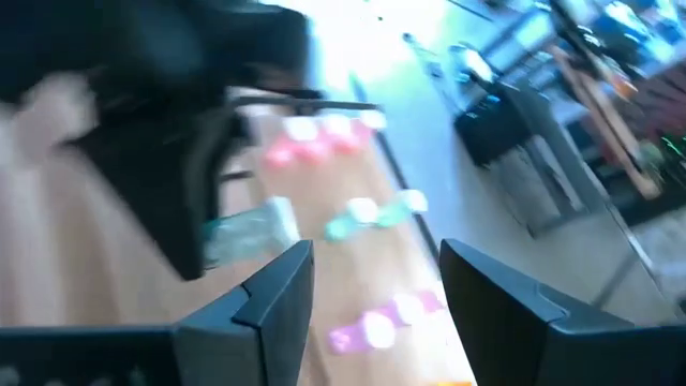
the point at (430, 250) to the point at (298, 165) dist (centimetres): 178
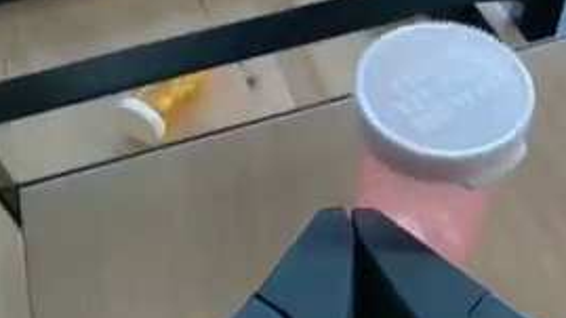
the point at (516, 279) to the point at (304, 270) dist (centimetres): 8
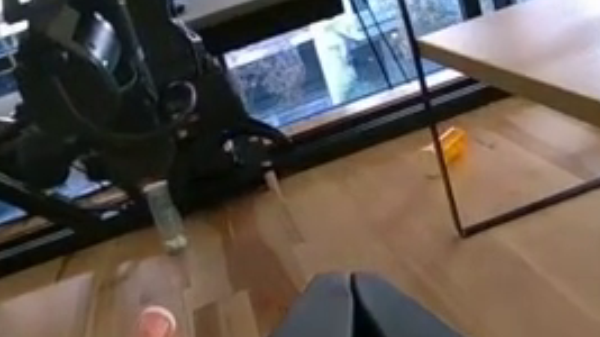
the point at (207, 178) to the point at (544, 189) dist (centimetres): 34
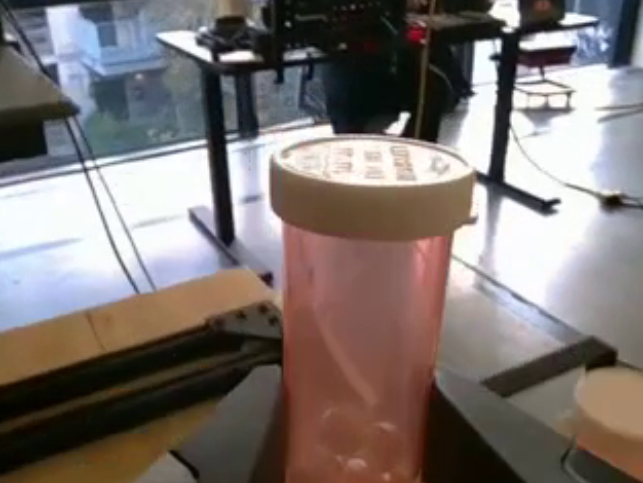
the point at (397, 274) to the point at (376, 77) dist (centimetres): 258
